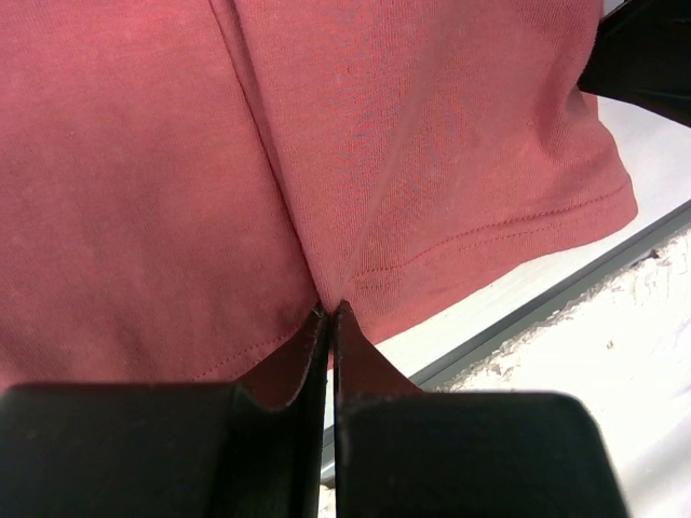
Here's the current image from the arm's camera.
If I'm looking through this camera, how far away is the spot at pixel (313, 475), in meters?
Approx. 0.075 meters.

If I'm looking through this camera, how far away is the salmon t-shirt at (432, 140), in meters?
Approx. 0.134 meters.

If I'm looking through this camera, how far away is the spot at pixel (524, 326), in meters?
Approx. 0.200 meters.

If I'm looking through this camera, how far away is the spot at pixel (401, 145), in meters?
Approx. 0.131 meters.

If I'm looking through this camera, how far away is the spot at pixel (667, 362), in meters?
Approx. 0.257 meters.

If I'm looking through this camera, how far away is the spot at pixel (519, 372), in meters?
Approx. 0.204 meters.

